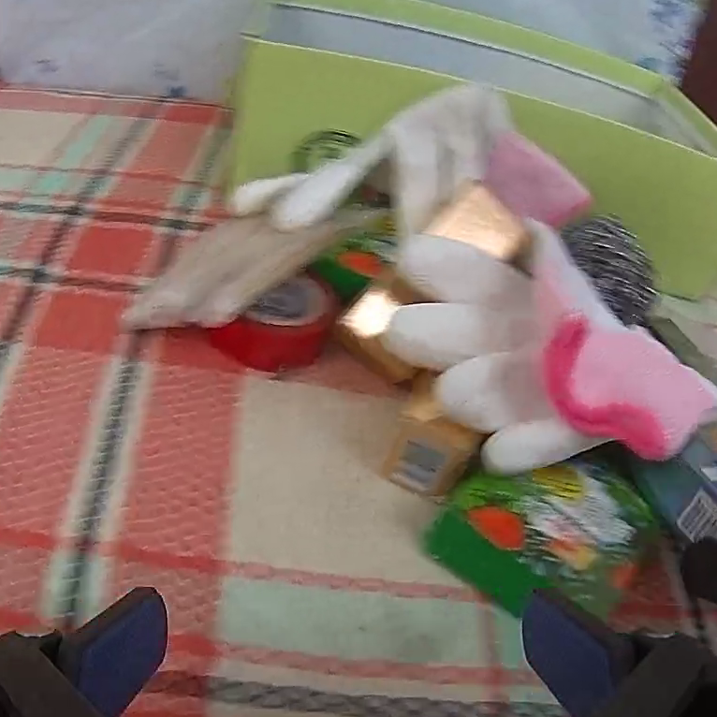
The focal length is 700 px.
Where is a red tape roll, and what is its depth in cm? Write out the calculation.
Position in the image: (274, 329)
Edges: (236, 361), (337, 299)
Size in the image = sqrt((337 - 236)^2 + (361 - 299)^2) = 119 px
Physical size ≈ 4.6 cm
Distance = focal length * physical size / size in the image = 700 * 4.6 / 119 = 27.1 cm
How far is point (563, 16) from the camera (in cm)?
39.1
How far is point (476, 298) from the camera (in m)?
0.21
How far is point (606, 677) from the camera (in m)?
0.10
